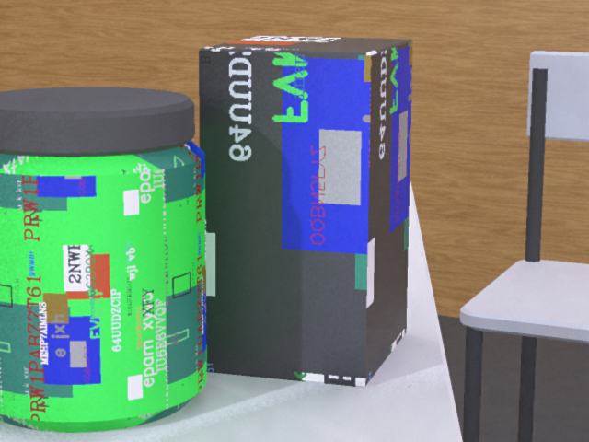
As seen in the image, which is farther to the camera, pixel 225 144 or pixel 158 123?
pixel 225 144

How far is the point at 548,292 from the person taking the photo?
7.574 ft

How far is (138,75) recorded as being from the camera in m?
4.117

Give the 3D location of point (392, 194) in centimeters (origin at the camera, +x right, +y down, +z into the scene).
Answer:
(3.8, -1.0, 52.8)

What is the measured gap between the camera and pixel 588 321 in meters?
2.131

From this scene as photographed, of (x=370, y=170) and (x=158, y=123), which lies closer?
(x=158, y=123)

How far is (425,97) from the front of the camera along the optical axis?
12.335 ft

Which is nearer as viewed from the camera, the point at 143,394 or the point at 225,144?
the point at 143,394

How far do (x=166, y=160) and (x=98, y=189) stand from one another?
0.027 metres

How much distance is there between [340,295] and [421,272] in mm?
188

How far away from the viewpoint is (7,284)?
44.5cm

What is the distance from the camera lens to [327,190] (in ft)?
1.615

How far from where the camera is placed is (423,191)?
3814mm

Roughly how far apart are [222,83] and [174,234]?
70 millimetres

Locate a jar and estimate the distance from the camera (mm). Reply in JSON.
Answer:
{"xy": [100, 258], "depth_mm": 440}

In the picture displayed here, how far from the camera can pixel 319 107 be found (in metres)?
0.487

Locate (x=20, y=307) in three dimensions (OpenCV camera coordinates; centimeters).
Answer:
(-9.0, 2.8, 44.4)

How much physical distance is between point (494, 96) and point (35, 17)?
149.2 centimetres
